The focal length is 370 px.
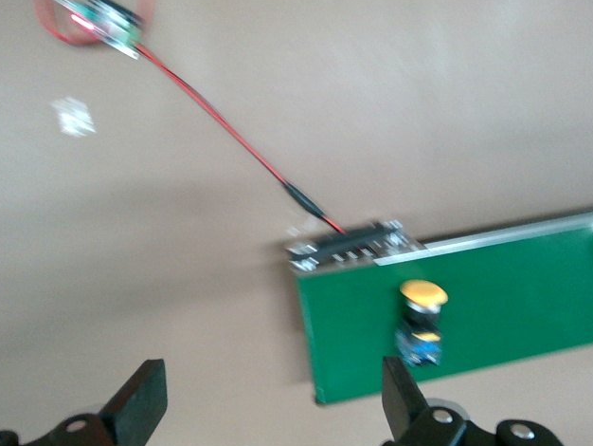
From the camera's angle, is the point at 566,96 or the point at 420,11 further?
the point at 566,96

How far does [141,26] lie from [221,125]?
0.377 feet

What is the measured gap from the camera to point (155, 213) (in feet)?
1.280

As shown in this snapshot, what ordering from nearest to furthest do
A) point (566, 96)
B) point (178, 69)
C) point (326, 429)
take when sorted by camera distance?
point (178, 69)
point (566, 96)
point (326, 429)

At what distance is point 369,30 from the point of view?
37.5 cm

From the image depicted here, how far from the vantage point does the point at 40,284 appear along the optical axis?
39.2 cm

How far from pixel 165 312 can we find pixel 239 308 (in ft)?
0.273

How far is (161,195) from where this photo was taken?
0.386m

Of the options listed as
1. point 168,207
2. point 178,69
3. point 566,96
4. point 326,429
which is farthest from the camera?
point 326,429

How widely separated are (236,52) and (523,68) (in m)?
0.314

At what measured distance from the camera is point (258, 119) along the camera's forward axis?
381 millimetres

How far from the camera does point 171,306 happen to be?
1.365 feet

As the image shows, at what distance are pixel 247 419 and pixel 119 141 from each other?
0.365 metres

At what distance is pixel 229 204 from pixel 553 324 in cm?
37.9

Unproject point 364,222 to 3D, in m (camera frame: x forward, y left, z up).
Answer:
(0.421, -0.078, 0.000)

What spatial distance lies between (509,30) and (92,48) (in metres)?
0.426

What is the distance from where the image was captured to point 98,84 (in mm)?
355

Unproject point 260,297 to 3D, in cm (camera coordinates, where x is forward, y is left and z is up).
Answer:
(42.7, 4.2, -8.7)

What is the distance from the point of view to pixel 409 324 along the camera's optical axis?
0.370 m

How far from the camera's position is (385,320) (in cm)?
37.4

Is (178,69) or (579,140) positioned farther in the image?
(579,140)

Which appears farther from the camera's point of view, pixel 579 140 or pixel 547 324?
pixel 579 140

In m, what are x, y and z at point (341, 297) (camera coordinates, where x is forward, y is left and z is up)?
(0.364, -0.045, -0.074)
